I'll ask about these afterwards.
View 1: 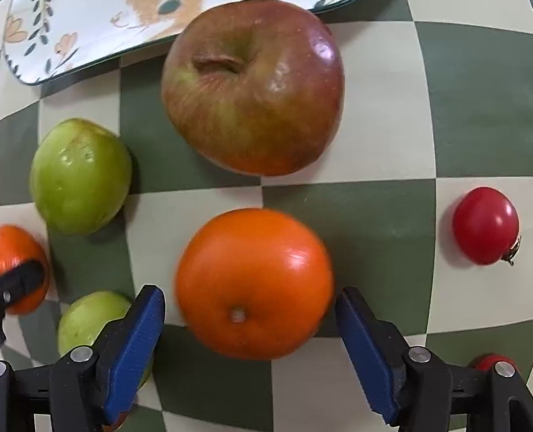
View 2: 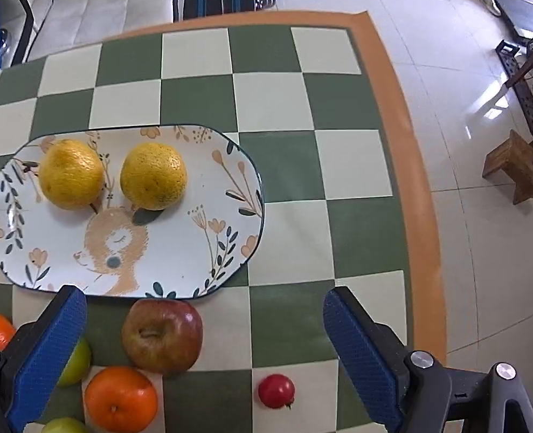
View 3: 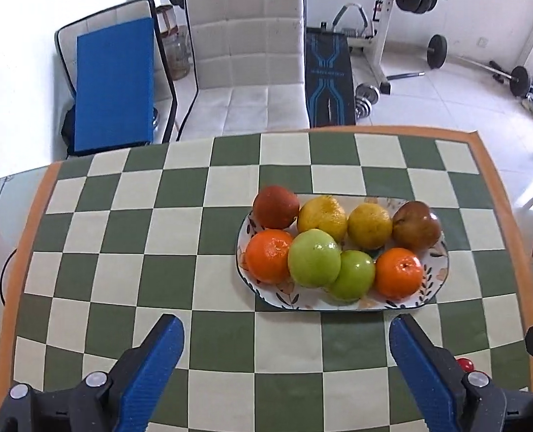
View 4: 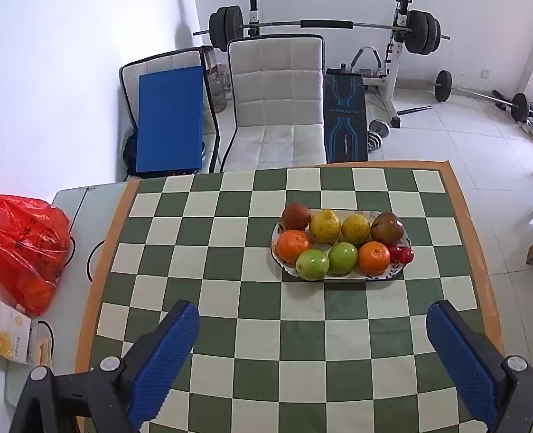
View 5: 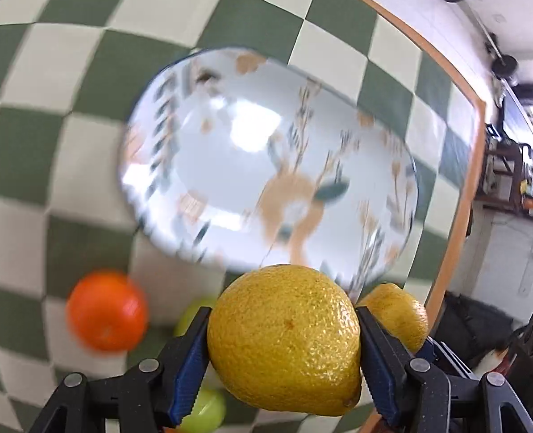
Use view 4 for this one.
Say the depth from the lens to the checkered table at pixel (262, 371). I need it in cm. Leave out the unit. 46.0
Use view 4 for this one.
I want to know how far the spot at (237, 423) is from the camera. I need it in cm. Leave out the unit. 40.7
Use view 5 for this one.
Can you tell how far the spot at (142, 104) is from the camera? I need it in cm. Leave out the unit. 15.2
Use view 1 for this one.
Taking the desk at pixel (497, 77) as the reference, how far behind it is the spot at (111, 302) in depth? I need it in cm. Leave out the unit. 3.8
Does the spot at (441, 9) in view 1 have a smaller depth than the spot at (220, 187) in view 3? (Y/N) Y
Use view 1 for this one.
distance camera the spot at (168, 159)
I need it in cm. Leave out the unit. 15.7
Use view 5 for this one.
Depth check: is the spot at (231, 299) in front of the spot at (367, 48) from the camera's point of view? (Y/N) Y
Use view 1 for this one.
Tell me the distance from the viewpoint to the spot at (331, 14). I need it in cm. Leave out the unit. 12.7
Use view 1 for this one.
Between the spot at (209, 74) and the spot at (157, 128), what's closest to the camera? spot at (209, 74)
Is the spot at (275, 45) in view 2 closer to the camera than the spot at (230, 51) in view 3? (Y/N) Y
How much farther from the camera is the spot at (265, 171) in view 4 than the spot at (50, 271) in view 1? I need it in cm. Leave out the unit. 53.8
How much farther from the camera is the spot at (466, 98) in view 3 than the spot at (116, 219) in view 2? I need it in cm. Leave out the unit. 144.8
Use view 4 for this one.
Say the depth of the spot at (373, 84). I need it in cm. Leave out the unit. 211.0
